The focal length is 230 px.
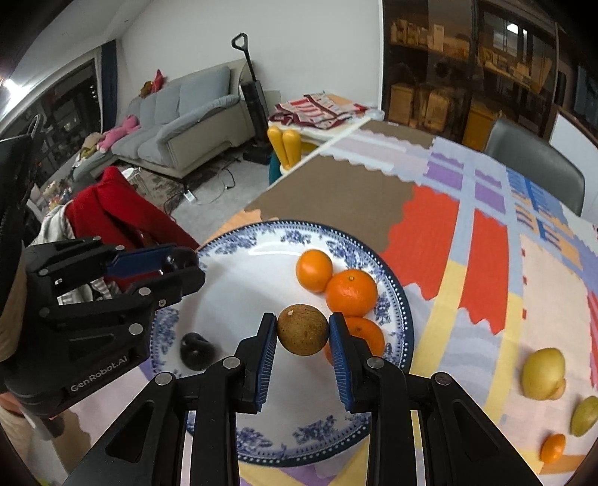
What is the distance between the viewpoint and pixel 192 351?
142mm

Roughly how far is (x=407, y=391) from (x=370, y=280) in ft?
0.344

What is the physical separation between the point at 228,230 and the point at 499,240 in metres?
0.336

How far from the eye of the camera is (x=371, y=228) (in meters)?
0.239

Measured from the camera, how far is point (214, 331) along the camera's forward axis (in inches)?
6.91

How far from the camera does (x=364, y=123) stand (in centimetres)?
44.9

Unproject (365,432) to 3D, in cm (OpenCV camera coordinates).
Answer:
(4.0, 11.1, 11.2)

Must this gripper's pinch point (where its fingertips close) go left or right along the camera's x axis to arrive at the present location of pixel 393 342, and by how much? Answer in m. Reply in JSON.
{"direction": "right", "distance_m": 0.066}

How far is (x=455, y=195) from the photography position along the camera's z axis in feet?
0.890

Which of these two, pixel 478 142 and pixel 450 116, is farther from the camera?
pixel 450 116

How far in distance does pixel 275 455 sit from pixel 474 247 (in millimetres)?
276

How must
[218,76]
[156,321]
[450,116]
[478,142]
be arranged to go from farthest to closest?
[218,76] > [450,116] > [478,142] > [156,321]

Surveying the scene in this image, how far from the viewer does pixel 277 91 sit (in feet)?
4.760

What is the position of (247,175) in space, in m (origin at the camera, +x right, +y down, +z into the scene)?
(-0.423, -0.632, 1.661)

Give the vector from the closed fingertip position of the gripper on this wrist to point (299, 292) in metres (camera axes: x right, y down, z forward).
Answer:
(-0.004, -0.008, 0.064)

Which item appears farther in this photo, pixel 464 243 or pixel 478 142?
pixel 478 142

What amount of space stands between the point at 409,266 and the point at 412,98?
1124 millimetres

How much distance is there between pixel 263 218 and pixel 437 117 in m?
1.150

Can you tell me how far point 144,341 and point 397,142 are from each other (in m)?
0.467

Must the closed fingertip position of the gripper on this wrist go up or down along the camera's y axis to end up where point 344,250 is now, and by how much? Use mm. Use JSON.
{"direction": "up", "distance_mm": 43}

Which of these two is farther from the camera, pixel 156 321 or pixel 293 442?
pixel 156 321

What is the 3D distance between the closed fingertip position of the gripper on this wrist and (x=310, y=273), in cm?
5.4

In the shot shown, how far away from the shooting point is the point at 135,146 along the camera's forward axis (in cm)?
166.3

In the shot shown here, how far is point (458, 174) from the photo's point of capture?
0.307 m

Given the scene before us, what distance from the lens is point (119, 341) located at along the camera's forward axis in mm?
68

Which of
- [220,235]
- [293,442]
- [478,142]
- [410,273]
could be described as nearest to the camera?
[293,442]

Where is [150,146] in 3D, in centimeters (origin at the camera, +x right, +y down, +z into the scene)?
(-128.3, -93.9, 147.1)
